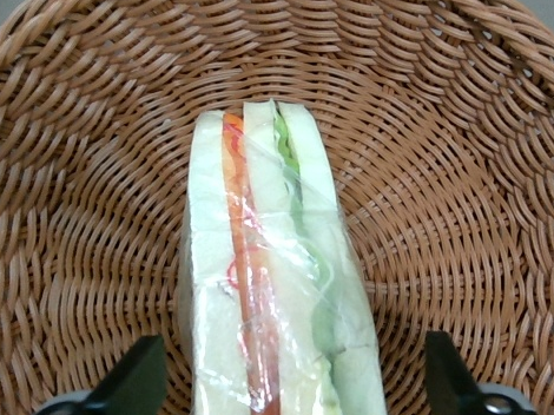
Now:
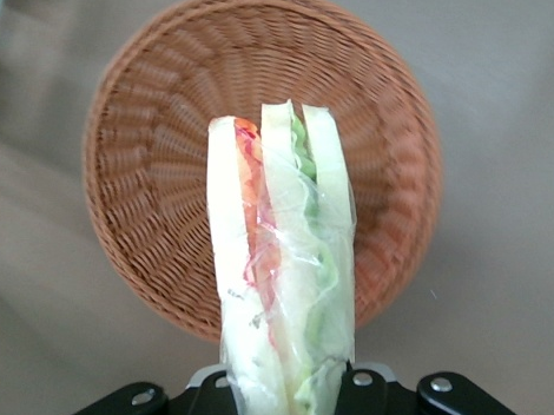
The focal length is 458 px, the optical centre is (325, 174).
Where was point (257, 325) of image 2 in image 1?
moved
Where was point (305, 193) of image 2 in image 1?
moved
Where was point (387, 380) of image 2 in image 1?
on the gripper
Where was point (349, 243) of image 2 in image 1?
moved
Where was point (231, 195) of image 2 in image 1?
moved
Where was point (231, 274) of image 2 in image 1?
moved
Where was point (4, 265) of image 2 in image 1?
out of view
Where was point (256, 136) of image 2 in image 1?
moved
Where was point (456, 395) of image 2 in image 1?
on the gripper
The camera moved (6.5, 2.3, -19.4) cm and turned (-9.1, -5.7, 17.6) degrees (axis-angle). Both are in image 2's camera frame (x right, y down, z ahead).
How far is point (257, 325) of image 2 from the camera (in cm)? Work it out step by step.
In image 1: it moved, so can't triangulate
Depth ≈ 11.9 cm
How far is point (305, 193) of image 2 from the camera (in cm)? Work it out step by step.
In image 1: it moved, so can't triangulate
Depth ≈ 13.6 cm
